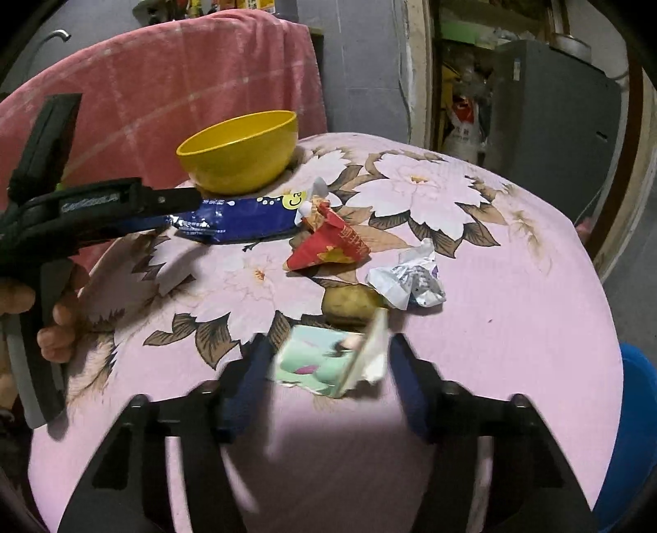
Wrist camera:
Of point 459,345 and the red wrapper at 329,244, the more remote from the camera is the red wrapper at 329,244.
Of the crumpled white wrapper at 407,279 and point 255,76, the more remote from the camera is point 255,76.
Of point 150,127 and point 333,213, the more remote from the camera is point 150,127.
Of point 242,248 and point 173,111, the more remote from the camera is point 173,111.
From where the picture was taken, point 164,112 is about 21.3 centimetres away.
